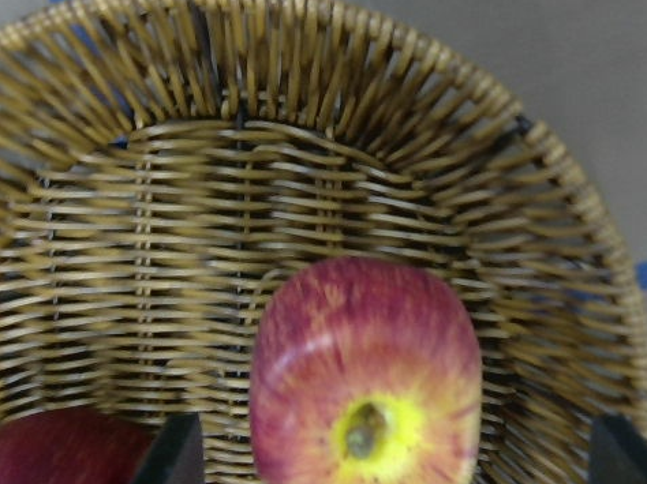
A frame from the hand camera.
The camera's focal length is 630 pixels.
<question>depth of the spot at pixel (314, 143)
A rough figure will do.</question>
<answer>0.19 meters</answer>
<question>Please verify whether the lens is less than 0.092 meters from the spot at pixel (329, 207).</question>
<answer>no</answer>
